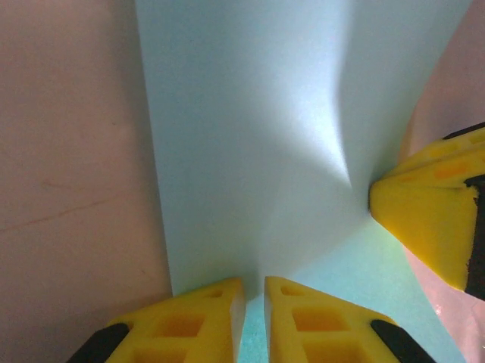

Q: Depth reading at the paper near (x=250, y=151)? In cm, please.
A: ~8.1 cm
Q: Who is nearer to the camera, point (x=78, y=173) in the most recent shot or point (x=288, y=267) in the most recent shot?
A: Point (x=78, y=173) in the most recent shot
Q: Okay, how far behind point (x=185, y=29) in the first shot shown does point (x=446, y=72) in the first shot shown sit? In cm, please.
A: ~5.8 cm
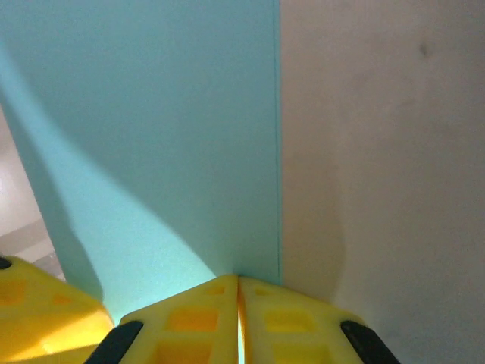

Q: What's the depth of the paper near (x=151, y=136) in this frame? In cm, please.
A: ~9.1 cm
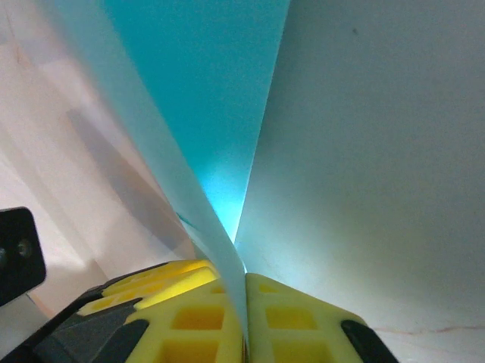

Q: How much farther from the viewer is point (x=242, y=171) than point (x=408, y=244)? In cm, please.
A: ~2.9 cm
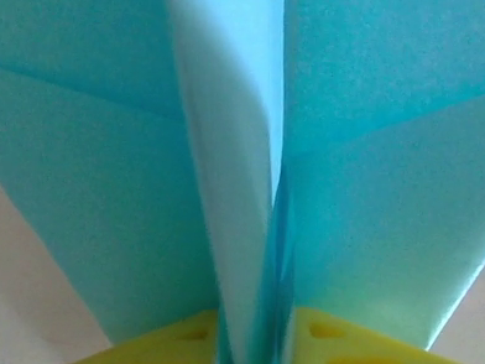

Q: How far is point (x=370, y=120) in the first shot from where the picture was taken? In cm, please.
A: ~10.4 cm
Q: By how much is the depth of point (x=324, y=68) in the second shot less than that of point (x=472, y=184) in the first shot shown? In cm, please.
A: 3.0 cm
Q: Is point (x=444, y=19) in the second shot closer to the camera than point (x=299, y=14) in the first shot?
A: Yes
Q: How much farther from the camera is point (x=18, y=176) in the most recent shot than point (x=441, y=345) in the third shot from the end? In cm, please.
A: 3.4 cm
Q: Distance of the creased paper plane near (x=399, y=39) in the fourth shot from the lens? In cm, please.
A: ~8.4 cm
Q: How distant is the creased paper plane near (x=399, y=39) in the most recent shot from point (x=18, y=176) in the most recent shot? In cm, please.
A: ~7.4 cm
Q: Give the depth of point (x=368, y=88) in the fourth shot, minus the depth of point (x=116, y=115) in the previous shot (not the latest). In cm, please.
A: -6.2 cm
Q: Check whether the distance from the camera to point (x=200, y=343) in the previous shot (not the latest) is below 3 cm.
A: No
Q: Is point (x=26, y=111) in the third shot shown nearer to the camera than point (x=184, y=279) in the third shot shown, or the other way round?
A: Point (x=184, y=279) in the third shot shown
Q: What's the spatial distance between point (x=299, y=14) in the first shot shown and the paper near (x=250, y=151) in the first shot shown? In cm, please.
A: ~3.8 cm
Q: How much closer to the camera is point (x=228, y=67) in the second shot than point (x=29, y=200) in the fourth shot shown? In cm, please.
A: 2.5 cm
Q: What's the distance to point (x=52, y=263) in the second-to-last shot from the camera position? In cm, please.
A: ~63.1 cm
